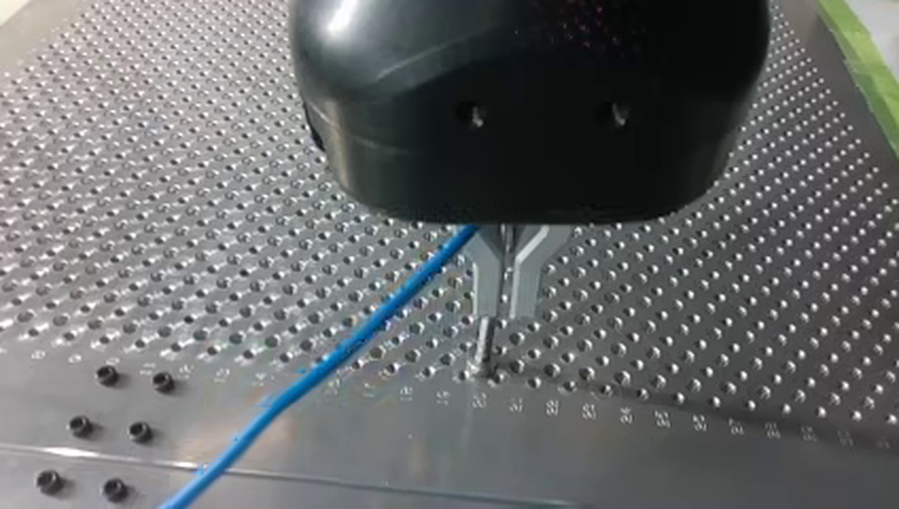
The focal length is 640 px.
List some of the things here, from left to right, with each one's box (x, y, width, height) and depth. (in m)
- black screw: [36, 471, 28, 23], 0.302 m
- black screw: [68, 416, 25, 21], 0.322 m
- black screw: [95, 365, 24, 21], 0.338 m
- black screw: [129, 422, 24, 21], 0.323 m
- black screw: [153, 371, 21, 23], 0.338 m

